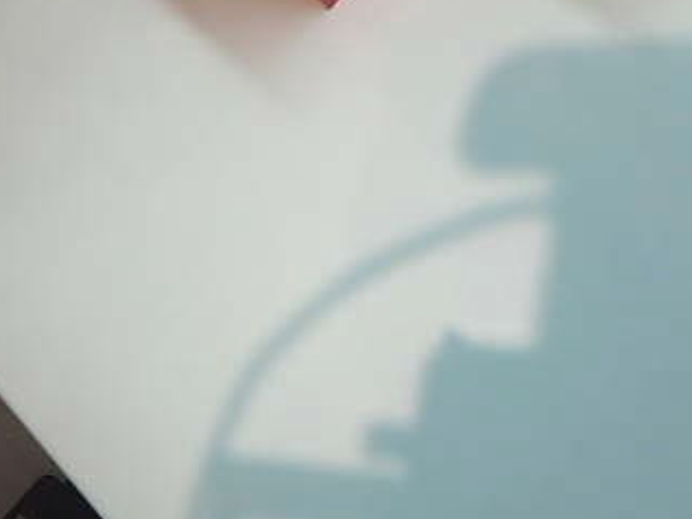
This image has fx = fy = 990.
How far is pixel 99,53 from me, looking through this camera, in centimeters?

26.8

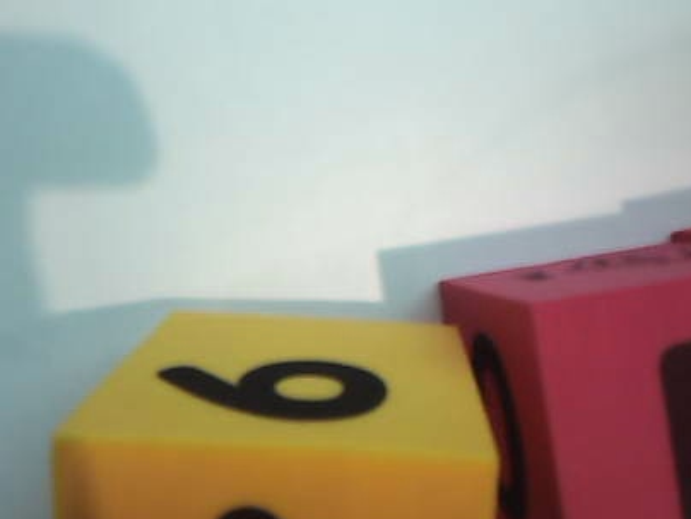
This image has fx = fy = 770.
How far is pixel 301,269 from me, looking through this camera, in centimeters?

15.1

